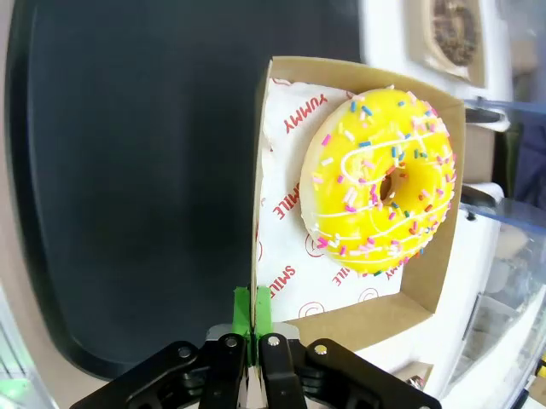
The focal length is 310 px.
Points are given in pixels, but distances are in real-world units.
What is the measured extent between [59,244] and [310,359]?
0.643 ft

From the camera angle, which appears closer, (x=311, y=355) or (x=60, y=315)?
(x=311, y=355)

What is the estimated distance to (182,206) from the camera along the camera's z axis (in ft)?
0.678

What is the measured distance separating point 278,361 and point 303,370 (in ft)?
0.035

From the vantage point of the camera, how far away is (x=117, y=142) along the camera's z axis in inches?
7.41

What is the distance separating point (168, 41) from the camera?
180 mm

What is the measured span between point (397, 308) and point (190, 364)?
0.559 ft

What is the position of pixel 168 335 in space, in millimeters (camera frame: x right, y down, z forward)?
(-79, 96, 225)

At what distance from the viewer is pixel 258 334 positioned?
0.108 meters

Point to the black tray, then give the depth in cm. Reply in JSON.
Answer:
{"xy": [129, 170], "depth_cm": 19.4}

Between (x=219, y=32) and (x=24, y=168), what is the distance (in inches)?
6.63

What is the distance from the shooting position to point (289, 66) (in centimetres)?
13.0

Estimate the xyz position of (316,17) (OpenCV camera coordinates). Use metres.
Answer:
(0.035, -0.144, 0.194)

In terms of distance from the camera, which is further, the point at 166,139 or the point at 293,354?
the point at 166,139

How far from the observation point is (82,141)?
18.2 cm

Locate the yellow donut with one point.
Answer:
(381, 192)

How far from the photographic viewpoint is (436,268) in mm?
201

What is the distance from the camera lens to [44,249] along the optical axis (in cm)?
18.9
